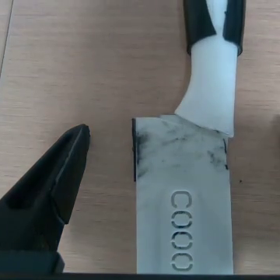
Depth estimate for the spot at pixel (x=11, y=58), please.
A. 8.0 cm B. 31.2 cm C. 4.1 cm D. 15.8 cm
D
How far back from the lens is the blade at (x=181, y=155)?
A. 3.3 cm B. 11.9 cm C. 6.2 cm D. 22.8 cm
B
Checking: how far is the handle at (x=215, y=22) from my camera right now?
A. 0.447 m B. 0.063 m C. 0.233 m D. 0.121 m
D
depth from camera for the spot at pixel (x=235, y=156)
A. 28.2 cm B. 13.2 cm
B
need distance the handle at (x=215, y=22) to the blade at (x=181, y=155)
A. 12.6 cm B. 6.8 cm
B
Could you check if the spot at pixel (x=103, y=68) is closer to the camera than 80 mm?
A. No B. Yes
A
